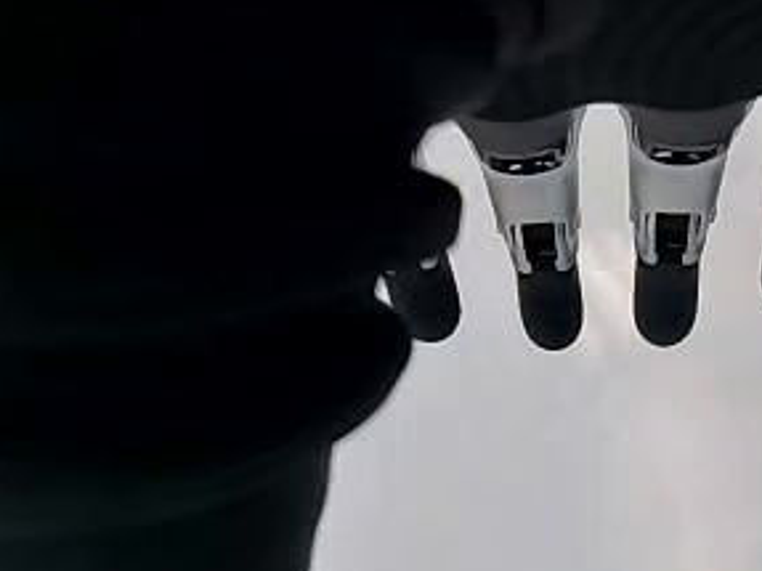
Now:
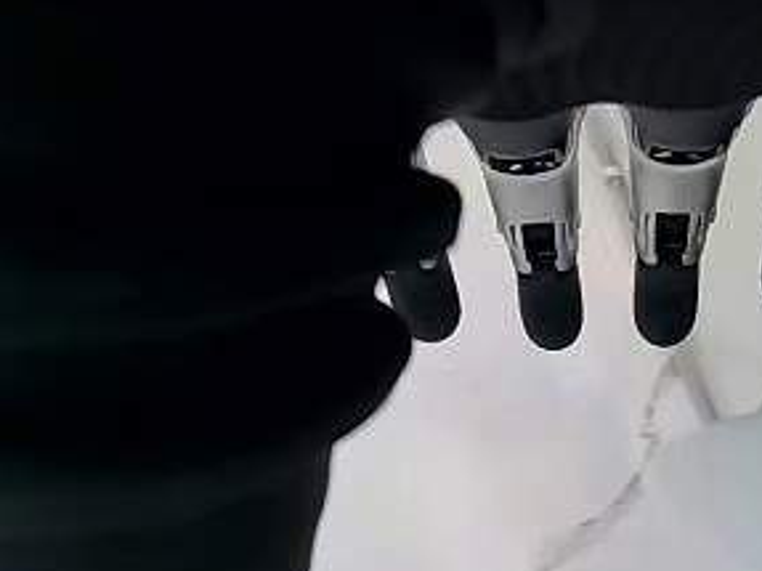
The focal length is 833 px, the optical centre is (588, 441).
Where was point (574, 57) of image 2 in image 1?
on the gripper
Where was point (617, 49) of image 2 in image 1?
on the gripper
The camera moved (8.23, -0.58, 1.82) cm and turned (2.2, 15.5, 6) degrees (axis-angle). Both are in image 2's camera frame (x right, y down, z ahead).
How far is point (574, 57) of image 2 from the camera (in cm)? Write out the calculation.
Same point in image 1: it moves with the camera, so can't triangulate
Depth by eye ≈ 8.1 cm
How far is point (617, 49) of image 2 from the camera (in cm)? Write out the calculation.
Same point in image 1: it moves with the camera, so can't triangulate
Depth by eye ≈ 8.1 cm
